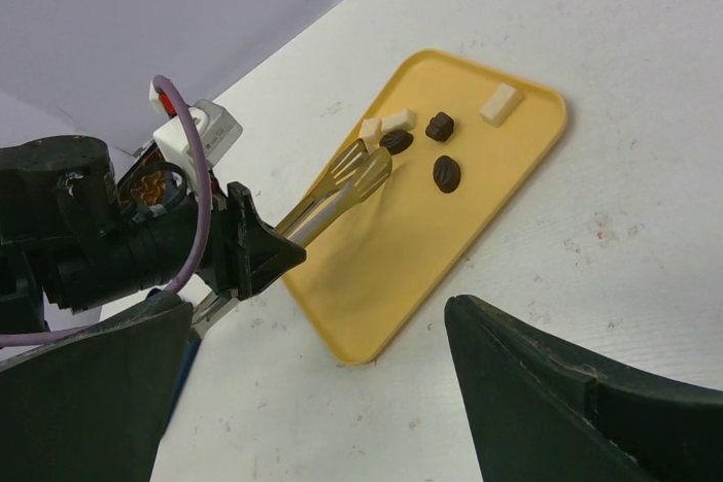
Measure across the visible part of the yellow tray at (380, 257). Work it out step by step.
Physical size ≈ 30.9 cm
Edges: (305, 313), (503, 73)
Size in pixels = √((503 - 305)² + (313 - 73)²) = 311 px
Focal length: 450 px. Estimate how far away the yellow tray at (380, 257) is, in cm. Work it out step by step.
Distance from the camera = focal length · physical size / size in pixels = 450 · 30.9 / 311 = 44.7 cm
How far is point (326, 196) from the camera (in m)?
0.456
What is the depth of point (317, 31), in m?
0.690
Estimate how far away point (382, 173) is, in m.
0.469
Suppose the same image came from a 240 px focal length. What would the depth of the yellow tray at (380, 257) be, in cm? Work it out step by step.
Distance from the camera = focal length · physical size / size in pixels = 240 · 30.9 / 311 = 23.8 cm
